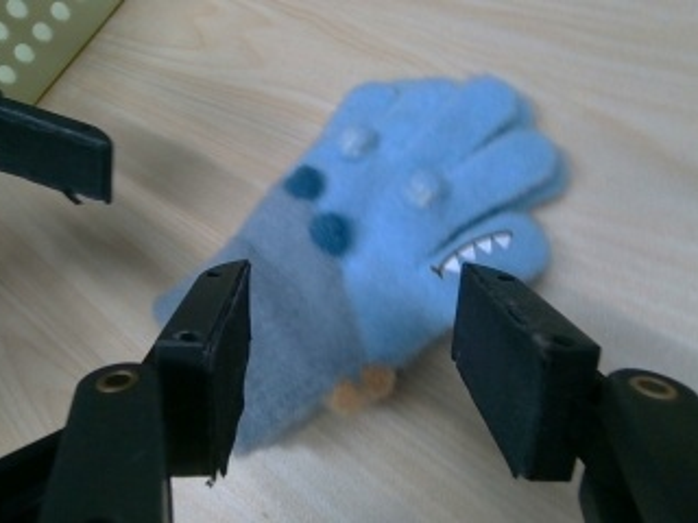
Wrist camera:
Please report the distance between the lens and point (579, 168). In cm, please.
roughly 15.4 centimetres
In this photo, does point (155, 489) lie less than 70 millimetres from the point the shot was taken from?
yep
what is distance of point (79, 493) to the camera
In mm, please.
roughly 46 millimetres
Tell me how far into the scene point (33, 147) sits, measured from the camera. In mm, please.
roughly 141 millimetres
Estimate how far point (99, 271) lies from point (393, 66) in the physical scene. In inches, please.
roughly 5.9 inches
